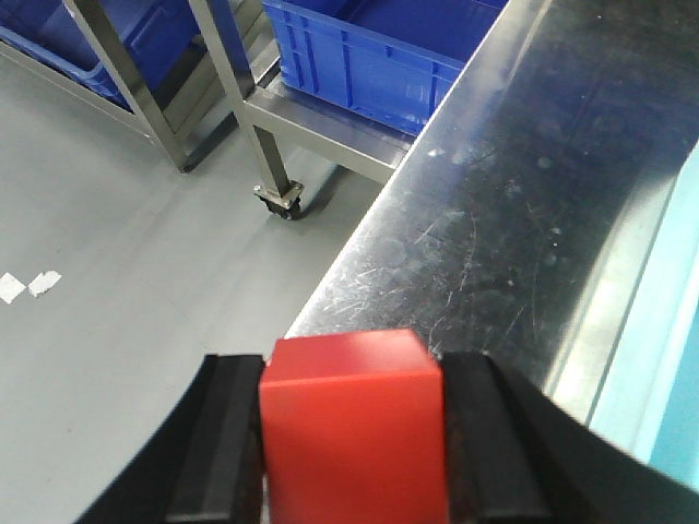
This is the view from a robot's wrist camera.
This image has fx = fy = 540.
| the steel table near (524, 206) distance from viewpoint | 30cm. |
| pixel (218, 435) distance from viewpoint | 9cm. |
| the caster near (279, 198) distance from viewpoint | 119cm. |
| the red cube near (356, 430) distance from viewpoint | 10cm. |
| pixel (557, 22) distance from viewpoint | 38cm. |
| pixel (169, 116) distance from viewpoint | 126cm. |
